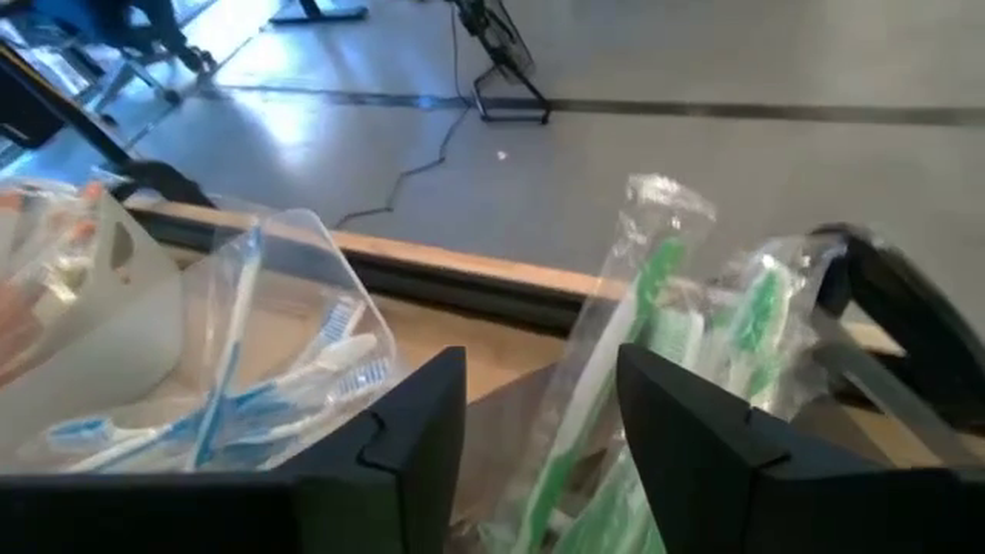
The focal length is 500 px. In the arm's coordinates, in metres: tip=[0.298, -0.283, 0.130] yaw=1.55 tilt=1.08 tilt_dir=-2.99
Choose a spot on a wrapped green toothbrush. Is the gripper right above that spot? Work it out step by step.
Wrapped green toothbrush: pixel (624, 331)
Where the gripper would land: (604, 471)
Error right in the image: about 0.015 m
Error up in the image: about 0.033 m
Image right, in the arm's axes = (cos(yaw), sin(yaw)) = (cos(1.55), sin(1.55)) = (0.021, 1.000)
Image up, in the arm's axes = (-sin(yaw), cos(yaw)) = (-1.000, 0.021)
Move = error right * image right + error up * image up = 0.015 * (0.021, 1.000) + 0.033 * (-1.000, 0.021) = (-0.033, 0.016) m
Target = tip + move = (0.298, -0.283) + (-0.033, 0.016) = (0.265, -0.267) m
Length of the move = sqrt((-0.033)^2 + 0.016^2) = 0.037 m
Lined up (within 0.02 m)? 0.037 >= 0.02, so no
